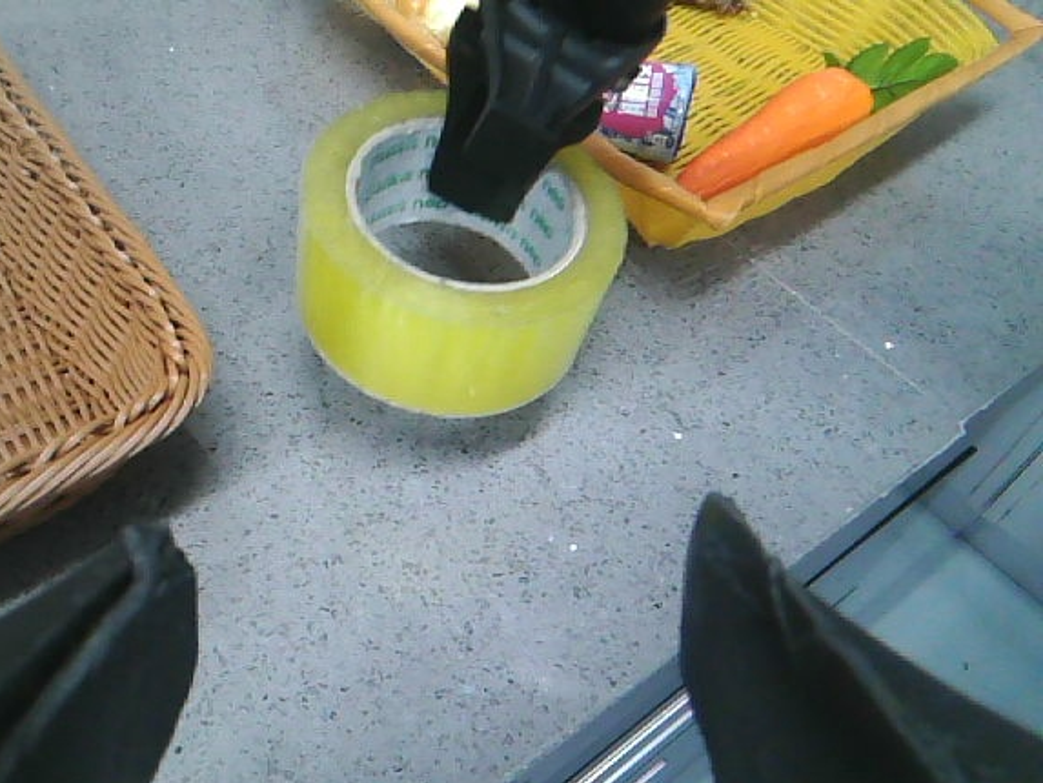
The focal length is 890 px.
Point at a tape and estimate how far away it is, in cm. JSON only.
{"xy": [434, 345], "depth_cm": 28.9}
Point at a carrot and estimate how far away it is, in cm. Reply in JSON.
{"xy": [827, 101], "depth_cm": 44.6}
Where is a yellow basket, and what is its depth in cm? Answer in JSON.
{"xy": [749, 53], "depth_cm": 54.4}
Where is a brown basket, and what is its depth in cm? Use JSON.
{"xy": [46, 350], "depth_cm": 35.3}
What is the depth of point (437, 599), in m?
0.311
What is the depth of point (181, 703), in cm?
10.5
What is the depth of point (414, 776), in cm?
27.4
